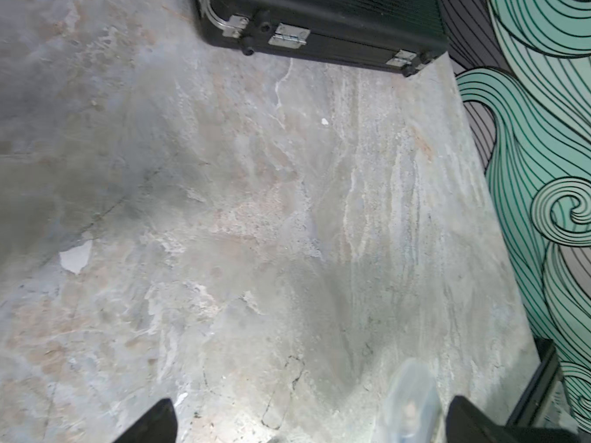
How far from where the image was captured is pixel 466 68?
0.54 m

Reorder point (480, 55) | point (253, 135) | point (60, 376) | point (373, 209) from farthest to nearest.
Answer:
point (480, 55) > point (373, 209) > point (253, 135) > point (60, 376)

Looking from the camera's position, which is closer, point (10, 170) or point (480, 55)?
point (10, 170)

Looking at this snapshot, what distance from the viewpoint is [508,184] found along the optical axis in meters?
0.53

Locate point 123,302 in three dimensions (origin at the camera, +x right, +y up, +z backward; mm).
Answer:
(-116, -52, -203)

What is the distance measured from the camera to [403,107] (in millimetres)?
405

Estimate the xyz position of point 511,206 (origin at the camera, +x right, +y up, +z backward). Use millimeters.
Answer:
(410, 26, -536)

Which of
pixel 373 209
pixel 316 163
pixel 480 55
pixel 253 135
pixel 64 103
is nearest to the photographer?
pixel 64 103

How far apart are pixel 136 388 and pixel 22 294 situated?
0.282ft

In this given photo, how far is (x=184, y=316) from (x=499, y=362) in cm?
46.2

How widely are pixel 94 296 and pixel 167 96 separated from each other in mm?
150

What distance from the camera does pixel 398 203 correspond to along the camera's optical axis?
0.37 m

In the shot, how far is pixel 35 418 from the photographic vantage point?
0.17 meters

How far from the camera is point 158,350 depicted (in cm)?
20.7

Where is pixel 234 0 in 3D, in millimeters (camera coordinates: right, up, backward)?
(-43, 149, -226)

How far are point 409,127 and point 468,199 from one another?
0.16 meters

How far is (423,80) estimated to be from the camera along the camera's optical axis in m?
0.44

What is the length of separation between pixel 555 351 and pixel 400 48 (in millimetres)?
605

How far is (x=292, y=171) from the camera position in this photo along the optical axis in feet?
0.96

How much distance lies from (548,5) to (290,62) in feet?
1.38

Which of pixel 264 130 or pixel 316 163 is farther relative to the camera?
pixel 316 163

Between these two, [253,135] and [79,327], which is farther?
[253,135]

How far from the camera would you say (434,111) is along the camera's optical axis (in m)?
0.44
